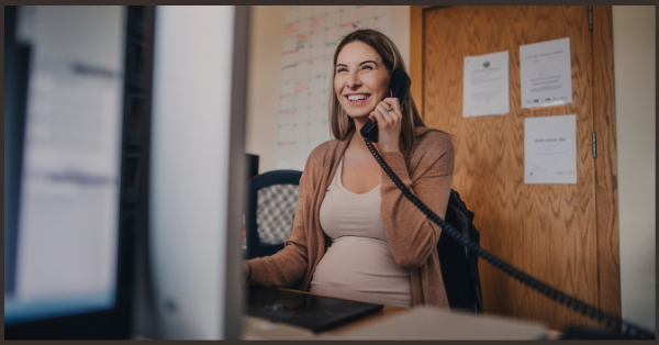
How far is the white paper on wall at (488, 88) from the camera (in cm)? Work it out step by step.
Edges: (485, 54), (485, 116)
True span ≈ 30.7 cm
Span in the image = 116 - 54 = 62 px
Focal length ≈ 370 px
Depth = focal length * true span / span in the image = 370 * 30.7 / 62 = 183.2 cm
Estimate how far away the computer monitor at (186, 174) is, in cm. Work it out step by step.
Edges: (197, 6), (188, 340)
True span ≈ 26.1 cm
Span in the image = sqrt((197 - 188)^2 + (340 - 6)^2) = 334 px
Depth = focal length * true span / span in the image = 370 * 26.1 / 334 = 28.9 cm
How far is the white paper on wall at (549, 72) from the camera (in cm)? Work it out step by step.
Edges: (545, 41), (545, 106)
True span ≈ 30.1 cm
Span in the image = 106 - 41 = 65 px
Depth = focal length * true span / span in the image = 370 * 30.1 / 65 = 171.3 cm
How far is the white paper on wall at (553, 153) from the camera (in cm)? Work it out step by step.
Edges: (549, 116), (549, 184)
True span ≈ 30.8 cm
Span in the image = 184 - 116 = 68 px
Depth = focal length * true span / span in the image = 370 * 30.8 / 68 = 167.6 cm
